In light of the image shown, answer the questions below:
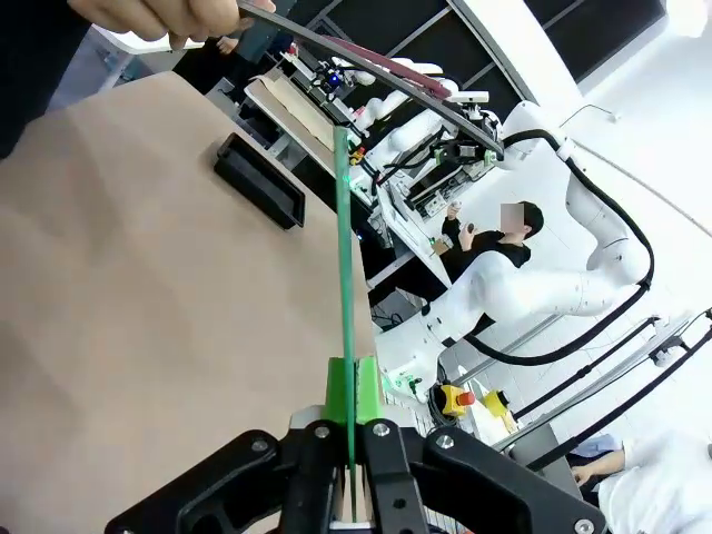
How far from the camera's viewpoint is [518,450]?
1.19 meters

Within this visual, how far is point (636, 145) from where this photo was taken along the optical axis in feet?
10.36

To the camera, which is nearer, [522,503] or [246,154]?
[522,503]

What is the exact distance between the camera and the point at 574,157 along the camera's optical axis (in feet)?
2.68

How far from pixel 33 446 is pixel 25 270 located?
5.50 inches

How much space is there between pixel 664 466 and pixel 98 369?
180.6 cm

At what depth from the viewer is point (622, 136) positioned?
3.36 m

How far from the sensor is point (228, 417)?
329 millimetres

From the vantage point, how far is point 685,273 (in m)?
2.25

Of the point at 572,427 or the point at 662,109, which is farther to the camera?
the point at 662,109

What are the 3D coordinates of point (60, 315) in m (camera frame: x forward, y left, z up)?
(0.249, 0.225, -0.032)

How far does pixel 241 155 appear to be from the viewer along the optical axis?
2.301 ft

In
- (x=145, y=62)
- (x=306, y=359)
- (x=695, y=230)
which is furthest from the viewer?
(x=145, y=62)

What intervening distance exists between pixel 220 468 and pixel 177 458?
0.715 feet

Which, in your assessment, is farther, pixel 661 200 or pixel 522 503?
pixel 661 200

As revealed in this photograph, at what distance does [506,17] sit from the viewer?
3580 millimetres

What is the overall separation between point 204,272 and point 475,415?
1.01 meters

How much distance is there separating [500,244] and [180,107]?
2.42 meters

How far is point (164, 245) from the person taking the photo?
1.324ft

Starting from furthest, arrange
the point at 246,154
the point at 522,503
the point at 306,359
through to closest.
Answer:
the point at 246,154
the point at 306,359
the point at 522,503

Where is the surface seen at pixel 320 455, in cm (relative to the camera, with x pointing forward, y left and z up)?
(9.8, 0.9, -4.8)

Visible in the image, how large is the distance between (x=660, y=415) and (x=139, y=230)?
2787 mm

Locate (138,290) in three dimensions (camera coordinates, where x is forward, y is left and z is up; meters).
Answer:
(0.335, 0.200, -0.016)
